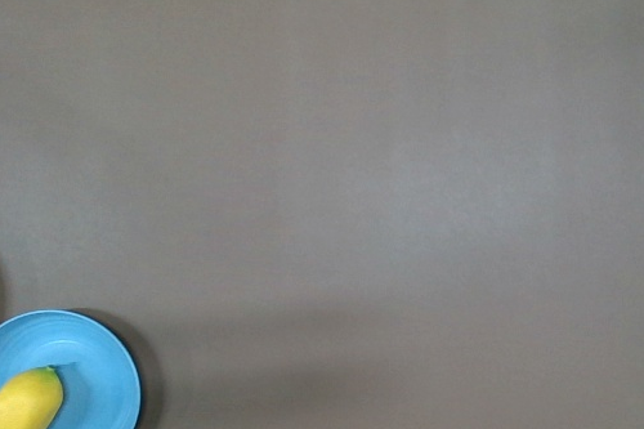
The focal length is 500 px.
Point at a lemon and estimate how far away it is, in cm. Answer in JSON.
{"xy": [23, 406], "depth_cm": 53.2}
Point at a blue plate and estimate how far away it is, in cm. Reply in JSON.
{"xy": [93, 425], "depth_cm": 58.7}
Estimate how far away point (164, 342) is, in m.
0.597
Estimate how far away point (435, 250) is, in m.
0.601
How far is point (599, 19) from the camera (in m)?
0.593
